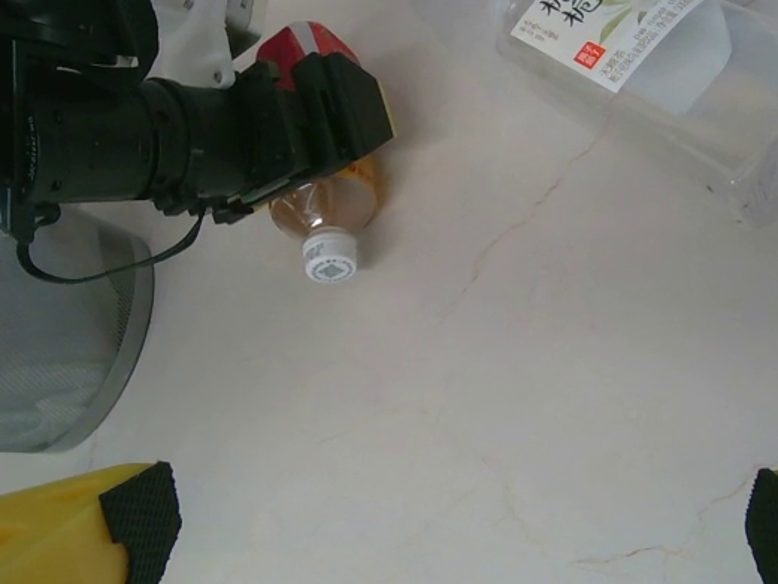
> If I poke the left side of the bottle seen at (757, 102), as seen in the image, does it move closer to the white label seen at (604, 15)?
no
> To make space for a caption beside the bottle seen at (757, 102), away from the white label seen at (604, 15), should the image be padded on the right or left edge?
right
